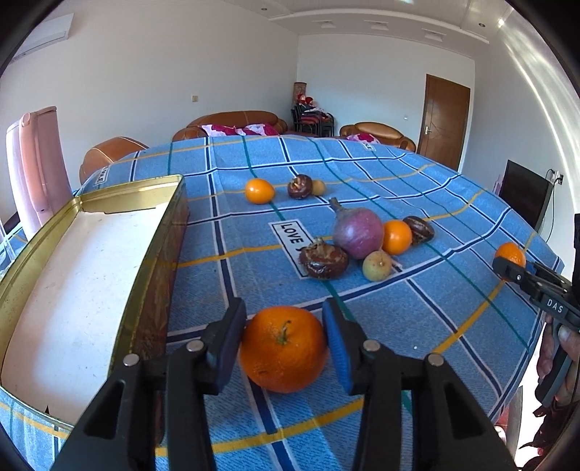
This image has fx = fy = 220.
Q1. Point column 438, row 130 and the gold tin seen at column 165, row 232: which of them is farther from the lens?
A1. point column 438, row 130

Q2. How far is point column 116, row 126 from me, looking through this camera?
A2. 157.7 cm

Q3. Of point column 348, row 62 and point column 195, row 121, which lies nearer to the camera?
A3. point column 195, row 121

